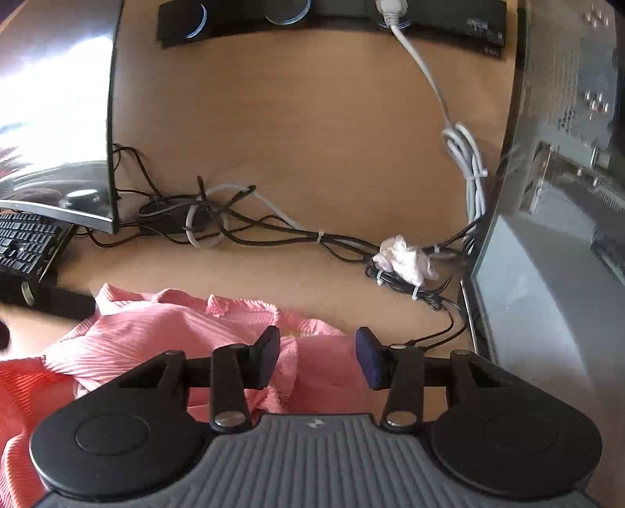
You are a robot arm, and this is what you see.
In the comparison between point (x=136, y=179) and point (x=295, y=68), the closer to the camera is point (x=295, y=68).
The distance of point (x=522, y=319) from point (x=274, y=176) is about 13.1 inches.
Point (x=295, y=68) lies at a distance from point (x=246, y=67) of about 2.6 inches.
